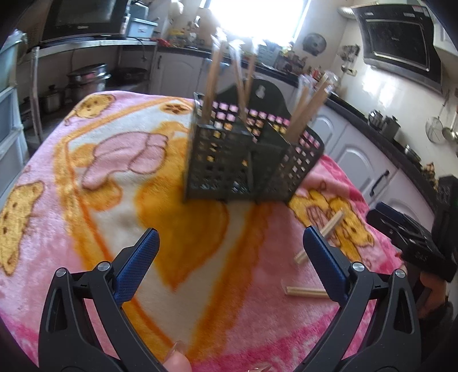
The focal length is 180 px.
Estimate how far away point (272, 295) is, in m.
0.160
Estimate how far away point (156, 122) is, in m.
0.365
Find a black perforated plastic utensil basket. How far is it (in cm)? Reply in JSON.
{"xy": [234, 160], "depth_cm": 20.2}
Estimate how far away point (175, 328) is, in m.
0.112
